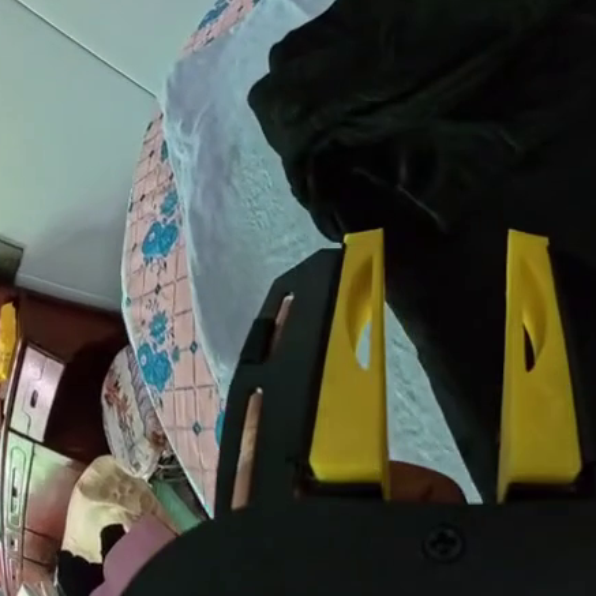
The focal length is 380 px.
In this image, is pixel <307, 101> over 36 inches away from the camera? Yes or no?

no

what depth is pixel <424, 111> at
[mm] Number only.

340

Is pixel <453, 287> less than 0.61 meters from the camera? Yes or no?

yes

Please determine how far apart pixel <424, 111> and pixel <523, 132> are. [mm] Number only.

106

